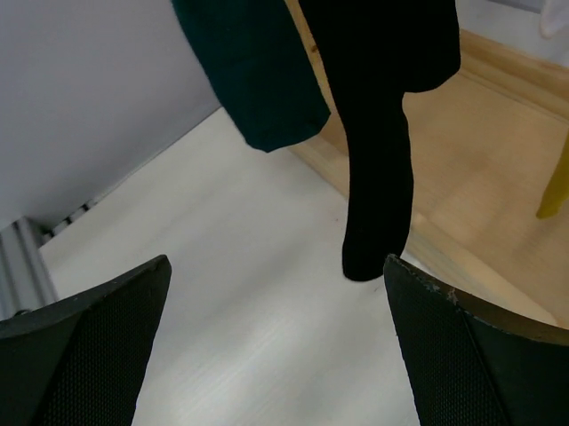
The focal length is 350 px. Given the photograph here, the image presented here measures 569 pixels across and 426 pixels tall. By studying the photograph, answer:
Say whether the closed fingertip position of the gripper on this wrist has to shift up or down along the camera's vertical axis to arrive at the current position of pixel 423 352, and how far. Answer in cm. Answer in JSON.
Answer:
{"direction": "down", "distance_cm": 2.4}

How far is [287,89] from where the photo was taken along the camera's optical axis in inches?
10.59

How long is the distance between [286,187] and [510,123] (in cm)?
25.8

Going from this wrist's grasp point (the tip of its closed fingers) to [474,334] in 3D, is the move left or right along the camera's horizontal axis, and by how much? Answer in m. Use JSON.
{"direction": "right", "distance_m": 0.049}

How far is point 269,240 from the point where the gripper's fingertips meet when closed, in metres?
0.236

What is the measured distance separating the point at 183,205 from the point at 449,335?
39.3 centimetres

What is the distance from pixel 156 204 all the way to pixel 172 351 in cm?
19.4

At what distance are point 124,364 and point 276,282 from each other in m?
0.255

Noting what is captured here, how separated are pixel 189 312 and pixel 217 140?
24.2cm

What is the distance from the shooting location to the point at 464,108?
15.95 inches

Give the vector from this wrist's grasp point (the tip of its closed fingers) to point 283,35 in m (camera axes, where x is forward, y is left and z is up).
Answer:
(0.091, -0.003, 0.146)

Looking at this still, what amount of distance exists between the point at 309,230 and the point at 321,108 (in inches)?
5.43

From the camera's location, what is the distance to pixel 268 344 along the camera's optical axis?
328 mm

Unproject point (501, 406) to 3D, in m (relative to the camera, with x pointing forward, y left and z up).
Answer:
(0.071, -0.045, -0.039)

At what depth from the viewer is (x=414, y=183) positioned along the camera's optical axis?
0.372m

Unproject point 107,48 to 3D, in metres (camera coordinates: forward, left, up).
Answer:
(0.452, 0.233, 0.220)

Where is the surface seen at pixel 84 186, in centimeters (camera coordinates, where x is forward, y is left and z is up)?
(54.1, 31.2, 4.6)

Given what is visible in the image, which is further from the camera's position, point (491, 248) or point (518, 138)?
point (518, 138)

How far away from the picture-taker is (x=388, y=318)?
1.028 feet

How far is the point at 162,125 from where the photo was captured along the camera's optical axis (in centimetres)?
56.2

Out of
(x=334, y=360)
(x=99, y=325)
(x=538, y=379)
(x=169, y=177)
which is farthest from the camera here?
(x=169, y=177)

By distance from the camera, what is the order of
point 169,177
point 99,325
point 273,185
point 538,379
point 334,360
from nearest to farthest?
point 538,379 → point 99,325 → point 334,360 → point 273,185 → point 169,177

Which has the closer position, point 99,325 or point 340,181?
point 99,325

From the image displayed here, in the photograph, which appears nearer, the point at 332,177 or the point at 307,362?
the point at 307,362

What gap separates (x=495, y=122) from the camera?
385mm

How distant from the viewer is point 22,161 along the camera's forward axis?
0.468 meters

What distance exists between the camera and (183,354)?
13.50 inches
